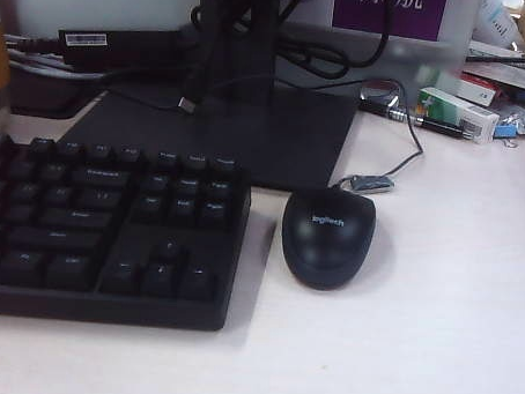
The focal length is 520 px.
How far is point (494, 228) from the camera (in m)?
0.412
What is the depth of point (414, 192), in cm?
44.4
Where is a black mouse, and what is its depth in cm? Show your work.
Pixel: (328, 235)
Edges: (282, 225), (369, 250)
Size in pixels = √((369 − 282)² + (250 − 225)²) = 91 px
Real size ≈ 5.9 cm
Distance from the camera = focal length × real size ÷ size in pixels = 520 × 5.9 ÷ 91 = 33.7 cm
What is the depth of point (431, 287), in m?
0.343
